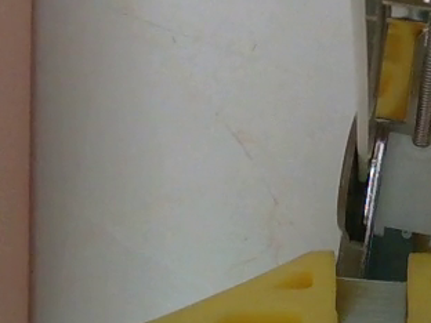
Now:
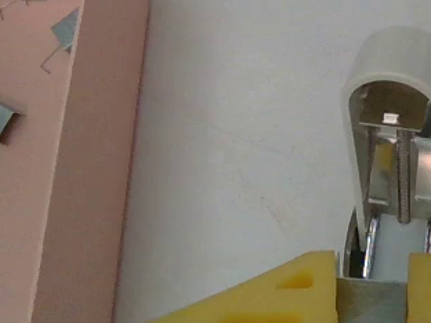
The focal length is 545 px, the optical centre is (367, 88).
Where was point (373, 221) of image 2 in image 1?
[379, 144]
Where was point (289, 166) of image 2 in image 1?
[251, 70]
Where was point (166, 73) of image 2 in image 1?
out of view
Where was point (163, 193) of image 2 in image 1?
[82, 113]
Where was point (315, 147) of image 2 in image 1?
[285, 43]
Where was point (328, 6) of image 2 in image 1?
out of view
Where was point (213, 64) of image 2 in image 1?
out of view
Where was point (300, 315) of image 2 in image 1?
on the gripper
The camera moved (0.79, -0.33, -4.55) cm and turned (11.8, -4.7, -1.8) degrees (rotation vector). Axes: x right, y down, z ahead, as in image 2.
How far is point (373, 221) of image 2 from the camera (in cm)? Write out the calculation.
Match in image 1: (379, 144)
Lens distortion: small
With the camera's turn undone = (379, 144) rotated by (-11.8, 4.7, 1.8) degrees = (422, 263)
Parallax in x = 422 - 373 = 49 px
Pixels from centre = 422 - 367 = 55 px
Depth = (focal length * move right - pixels from centre * move ahead) / parallax = (545 * 0.79 - 55 * (-4.55)) / 49 = (430.55 - (-250.25)) / 49 = 680.8 / 49 = 13.9 cm
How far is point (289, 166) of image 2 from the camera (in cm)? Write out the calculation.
Match in image 1: (251, 70)
Lens distortion: small
With the camera's turn undone = (251, 70) rotated by (-11.8, 4.7, 1.8) degrees = (295, 180)
Parallax in y = 180 - 166 = 14 px
Pixels from centre = 180 - 88 = 92 px
Depth = (focal length * move down - pixels from centre * move ahead) / parallax = (545 * (-0.33) - 92 * (-4.55)) / 14 = (-179.85 - (-418.6)) / 14 = 238.75 / 14 = 17.1 cm
